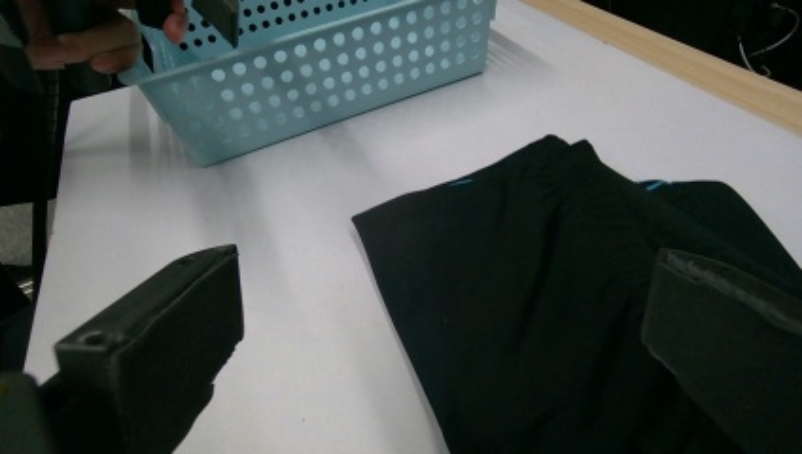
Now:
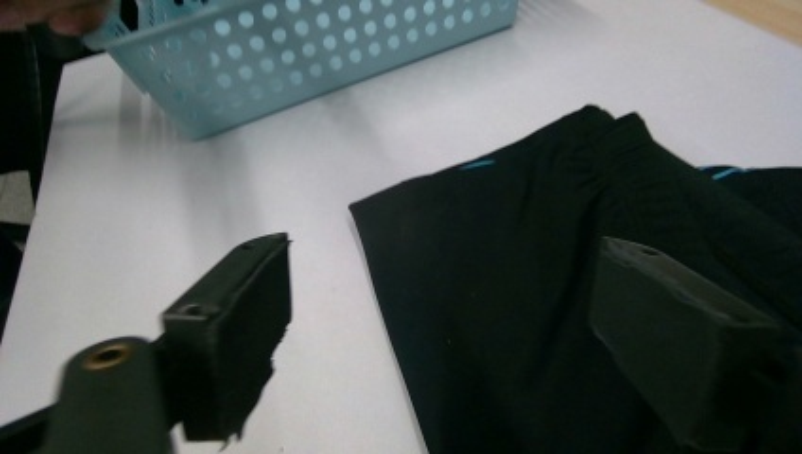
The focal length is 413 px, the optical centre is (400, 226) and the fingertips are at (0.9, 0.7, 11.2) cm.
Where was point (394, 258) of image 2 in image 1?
[393, 258]
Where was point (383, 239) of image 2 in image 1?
[382, 244]
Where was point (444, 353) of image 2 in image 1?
[441, 332]
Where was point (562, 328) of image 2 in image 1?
[535, 308]
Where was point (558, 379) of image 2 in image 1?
[534, 348]
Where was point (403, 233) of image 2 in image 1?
[400, 238]
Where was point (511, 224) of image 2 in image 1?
[490, 228]
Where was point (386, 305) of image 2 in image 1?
[389, 297]
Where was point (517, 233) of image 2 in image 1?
[495, 236]
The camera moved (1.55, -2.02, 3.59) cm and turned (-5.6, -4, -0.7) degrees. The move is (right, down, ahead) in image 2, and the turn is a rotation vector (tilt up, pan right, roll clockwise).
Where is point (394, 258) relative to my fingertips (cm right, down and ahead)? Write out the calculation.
In image 1: (393, 258)
Lens distortion: small
With the camera's turn undone = (393, 258) rotated by (5.6, 4, 0.7) degrees = (422, 218)
Disparity in y = 218 - 258 = -40 px
Pixels from centre = 218 - 226 = -8 px
Depth = (focal length · move down - pixels from centre · move ahead) / disparity = (413 · (-2.02) - (-8) · 3.59) / (-40) = (-834.26 - (-28.72)) / (-40) = -805.54 / (-40) = 20.1 cm
Right of the camera = (x - centre x) · depth / focal length = (394 - 400) · 20.1 / 413 = -0.3 cm
Down from the camera = (y - centre y) · depth / focal length = (258 - 226) · 20.1 / 413 = 1.6 cm
Offset = (right, down, depth) - fingertips = (-0.3, 1.6, 20.1) - (0.9, 0.7, 11.2) = (-1.2, 0.9, 8.9) cm
Between the fingers? no
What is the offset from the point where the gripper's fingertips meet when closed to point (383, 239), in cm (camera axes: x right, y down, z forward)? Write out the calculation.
In image 1: (382, 244)
Lens distortion: small
With the camera's turn undone = (382, 244) rotated by (5.6, 4, 0.7) degrees = (411, 204)
Disparity in y = 204 - 239 = -35 px
Pixels from centre = 204 - 226 = -22 px
Depth = (focal length · move down - pixels from centre · move ahead) / disparity = (413 · (-2.02) - (-22) · 3.59) / (-35) = (-834.26 - (-78.98)) / (-35) = -755.28 / (-35) = 21.6 cm
Right of the camera = (x - centre x) · depth / focal length = (383 - 400) · 21.6 / 413 = -0.9 cm
Down from the camera = (y - centre y) · depth / focal length = (239 - 226) · 21.6 / 413 = 0.7 cm
Offset = (right, down, depth) - fingertips = (-0.9, 0.7, 21.6) - (0.9, 0.7, 11.2) = (-1.8, 0.0, 10.4) cm
Between the fingers? no
